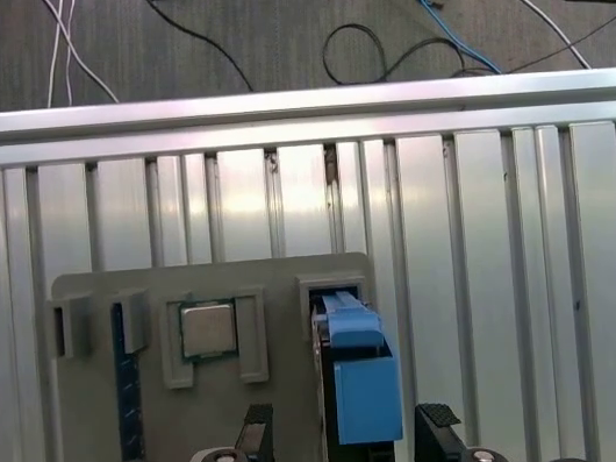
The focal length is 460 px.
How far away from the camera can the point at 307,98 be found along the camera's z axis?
1.021 ft

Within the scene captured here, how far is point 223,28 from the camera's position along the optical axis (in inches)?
46.81

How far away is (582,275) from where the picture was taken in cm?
30.8

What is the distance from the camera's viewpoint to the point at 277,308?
29.5 centimetres

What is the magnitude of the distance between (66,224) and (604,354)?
1.222 feet

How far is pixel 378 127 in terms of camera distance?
31.2cm

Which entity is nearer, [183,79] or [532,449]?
[532,449]

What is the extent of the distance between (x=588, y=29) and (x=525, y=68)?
20.0 centimetres

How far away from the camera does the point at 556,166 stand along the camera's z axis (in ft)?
1.020

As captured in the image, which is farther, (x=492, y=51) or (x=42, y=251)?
(x=492, y=51)

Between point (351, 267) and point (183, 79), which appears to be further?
point (183, 79)

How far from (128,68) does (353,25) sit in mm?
585

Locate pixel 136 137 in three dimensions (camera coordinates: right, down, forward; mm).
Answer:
(-115, -62, 311)

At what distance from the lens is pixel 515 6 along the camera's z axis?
3.909 feet

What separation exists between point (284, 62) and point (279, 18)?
11.5cm

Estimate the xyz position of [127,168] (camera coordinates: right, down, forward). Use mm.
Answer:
(-120, -42, 310)

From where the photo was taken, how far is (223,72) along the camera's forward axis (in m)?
1.185

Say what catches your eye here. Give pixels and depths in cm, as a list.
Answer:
- disk (364,382): 14.4 cm
- floor (237,29): 118.9 cm
- grey holder (80,416): 29.3 cm
